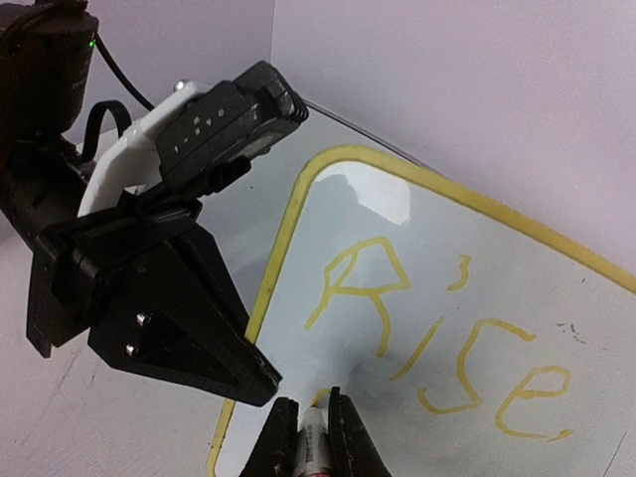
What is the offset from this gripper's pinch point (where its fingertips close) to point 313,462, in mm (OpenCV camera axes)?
(-2, -1, -28)

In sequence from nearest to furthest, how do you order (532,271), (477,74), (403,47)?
(532,271) < (477,74) < (403,47)

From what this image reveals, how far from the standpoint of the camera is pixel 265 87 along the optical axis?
10.0 cm

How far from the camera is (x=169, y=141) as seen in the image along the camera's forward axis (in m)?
0.11

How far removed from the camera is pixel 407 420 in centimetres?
12.2

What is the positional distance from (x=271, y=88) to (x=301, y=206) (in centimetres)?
4.3

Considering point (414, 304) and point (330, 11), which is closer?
point (414, 304)

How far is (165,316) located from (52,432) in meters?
0.20

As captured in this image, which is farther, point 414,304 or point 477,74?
point 477,74

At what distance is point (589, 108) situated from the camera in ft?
1.01

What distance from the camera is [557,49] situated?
0.30 meters

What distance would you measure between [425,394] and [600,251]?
0.45 metres

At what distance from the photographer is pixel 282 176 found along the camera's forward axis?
1.431 feet

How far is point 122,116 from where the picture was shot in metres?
0.12

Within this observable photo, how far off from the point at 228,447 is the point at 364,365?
10.0 cm

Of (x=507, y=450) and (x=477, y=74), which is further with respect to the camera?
(x=477, y=74)

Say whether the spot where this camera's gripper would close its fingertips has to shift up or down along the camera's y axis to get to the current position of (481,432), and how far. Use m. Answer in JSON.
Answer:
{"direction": "down", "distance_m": 0.027}

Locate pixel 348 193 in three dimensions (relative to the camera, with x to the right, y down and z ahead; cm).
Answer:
(1.3, -1.6, 11.6)

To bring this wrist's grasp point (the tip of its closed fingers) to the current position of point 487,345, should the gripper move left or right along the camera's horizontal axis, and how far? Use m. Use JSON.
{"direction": "right", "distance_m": 0.061}

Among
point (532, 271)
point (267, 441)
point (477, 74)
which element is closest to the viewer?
point (267, 441)

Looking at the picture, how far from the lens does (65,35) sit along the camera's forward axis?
0.329ft

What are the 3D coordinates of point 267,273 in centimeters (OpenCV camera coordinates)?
(-1.6, 1.3, 13.2)

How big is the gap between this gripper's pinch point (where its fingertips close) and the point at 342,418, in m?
0.02

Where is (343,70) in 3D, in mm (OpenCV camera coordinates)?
(59, -302, 559)

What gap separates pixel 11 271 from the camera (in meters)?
0.28

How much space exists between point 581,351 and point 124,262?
17.1cm
